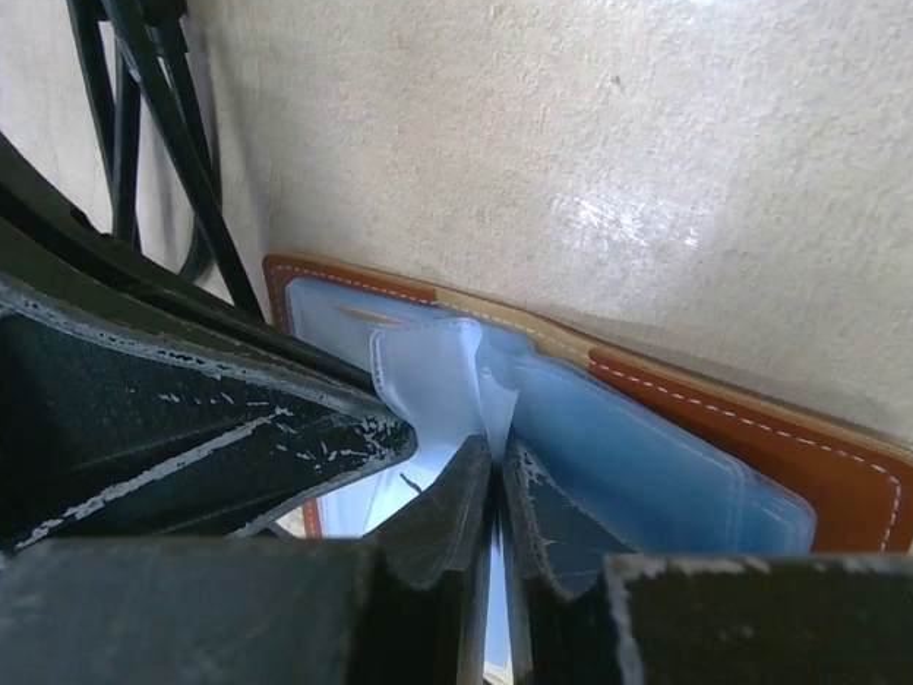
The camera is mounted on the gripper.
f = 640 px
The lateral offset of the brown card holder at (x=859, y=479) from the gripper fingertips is 6.1 cm right.
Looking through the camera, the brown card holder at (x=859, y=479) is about 10.5 cm away.
